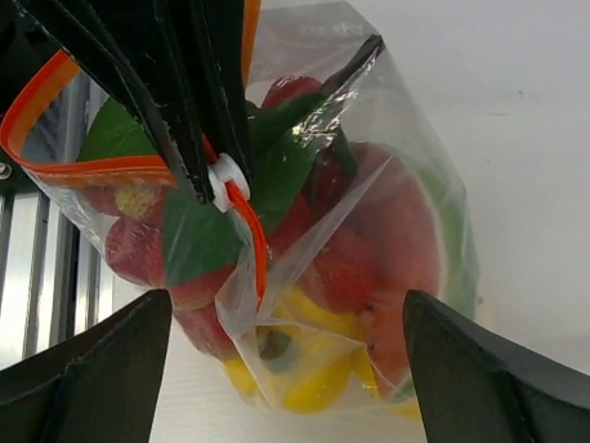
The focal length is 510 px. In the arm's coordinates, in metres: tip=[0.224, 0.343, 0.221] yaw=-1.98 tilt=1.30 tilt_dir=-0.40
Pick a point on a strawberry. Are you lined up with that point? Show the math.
Strawberry: at (133, 242)
Where the gripper would land, going straight down: (288, 328)
Offset right in the image ≈ -0.058 m
Offset up in the image ≈ 0.033 m
Image right, in the arm's axes = (cos(yaw), sin(yaw)) = (cos(-1.98), sin(-1.98)) = (-0.398, -0.917)
Image up, in the arm's axes = (-sin(yaw), cos(yaw)) = (0.917, -0.398)
Move = offset right × image right + offset up × image up = -0.058 × (-0.398, -0.917) + 0.033 × (0.917, -0.398) = (0.053, 0.040) m
New position = tip + move = (0.224, 0.343) + (0.053, 0.040) = (0.277, 0.383) m
Distance to move = √(0.053² + 0.040²) = 0.066 m
Lined up (within 0.02 m)? 0.066 ≥ 0.02, so no
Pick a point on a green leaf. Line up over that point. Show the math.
Green leaf: at (115, 134)
Where the gripper would land, going straight down: (288, 328)
Offset right in the image ≈ -0.059 m
Offset up in the image ≈ 0.061 m
Image right, in the arm's axes = (cos(yaw), sin(yaw)) = (cos(-1.98), sin(-1.98)) = (-0.398, -0.917)
Image up, in the arm's axes = (-sin(yaw), cos(yaw)) = (0.917, -0.398)
Move = offset right × image right + offset up × image up = -0.059 × (-0.398, -0.917) + 0.061 × (0.917, -0.398) = (0.079, 0.030) m
New position = tip + move = (0.224, 0.343) + (0.079, 0.030) = (0.303, 0.373) m
Distance to move = √(0.079² + 0.030²) = 0.085 m
Lined up before moving (within 0.02 m)? 0.085 ≥ 0.02, so no
